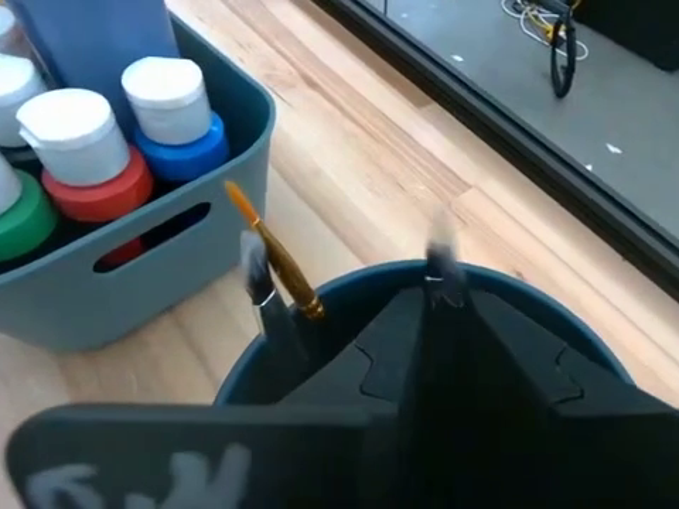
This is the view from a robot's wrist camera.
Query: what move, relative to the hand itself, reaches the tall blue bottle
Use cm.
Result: Left 12.1 centimetres, up 7.2 centimetres, forward 7.9 centimetres.
